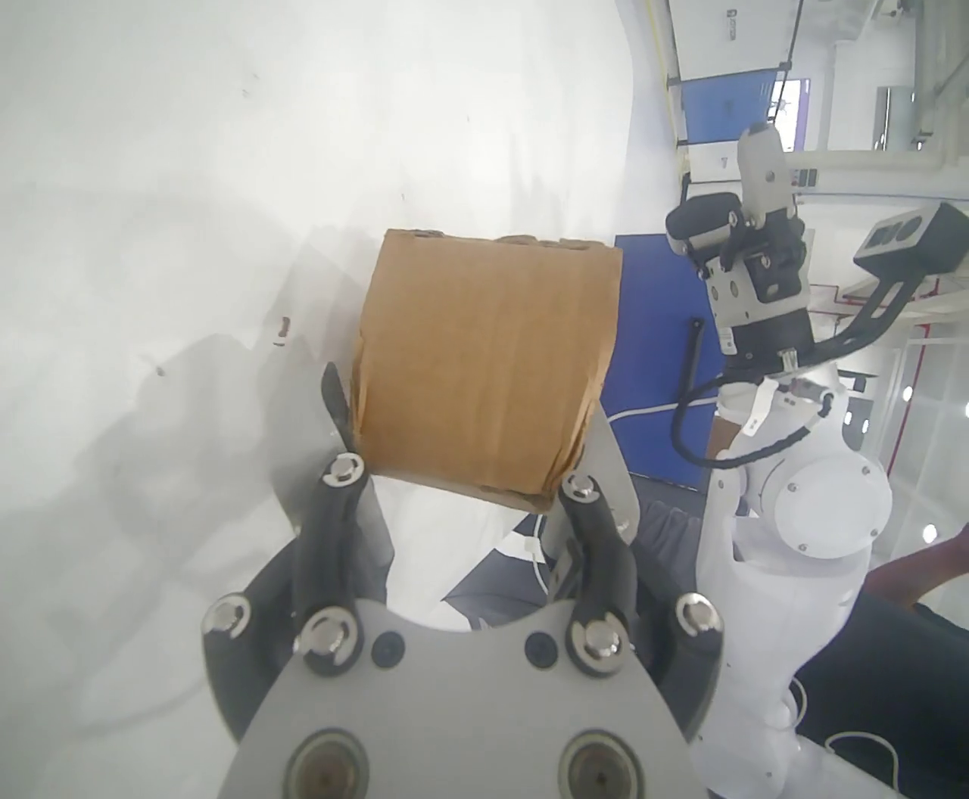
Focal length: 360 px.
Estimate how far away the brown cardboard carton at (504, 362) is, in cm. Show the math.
True size ≈ 7.9 cm
Endpoints: (359, 328), (602, 386)
Apparent size = sqrt((602 - 359)^2 + (386 - 328)^2) = 250 px
Depth = focal length * true size / apparent size = 360 * 7.9 / 250 = 11.4 cm
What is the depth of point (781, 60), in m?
2.99
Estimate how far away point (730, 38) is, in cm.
291.7
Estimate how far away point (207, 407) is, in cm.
12.1
